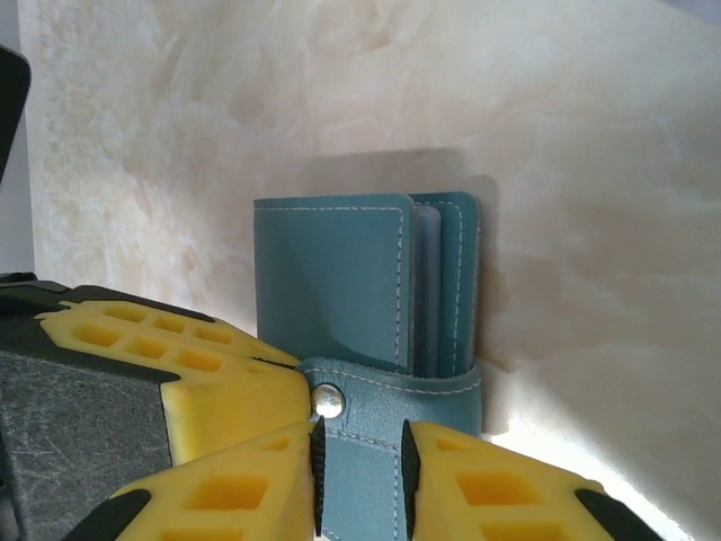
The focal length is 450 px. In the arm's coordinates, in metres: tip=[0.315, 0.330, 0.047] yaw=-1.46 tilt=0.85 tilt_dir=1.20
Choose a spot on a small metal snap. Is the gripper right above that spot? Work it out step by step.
Small metal snap: pixel (327, 397)
Where the gripper would land: (416, 418)
Offset right in the image ≈ -0.024 m
Offset up in the image ≈ 0.001 m
Image right, in the arm's axes = (cos(yaw), sin(yaw)) = (cos(-1.46), sin(-1.46)) = (0.111, -0.994)
Image up, in the arm's axes = (-sin(yaw), cos(yaw)) = (0.994, 0.111)
Move = offset right × image right + offset up × image up = -0.024 × (0.111, -0.994) + 0.001 × (0.994, 0.111) = (-0.002, 0.024) m
Goal = tip + move = (0.315, 0.330) + (-0.002, 0.024) = (0.313, 0.354) m
Distance to move = √((-0.002)² + 0.024²) = 0.024 m
Lined up (within 0.02 m)? 0.024 ≥ 0.02, so no
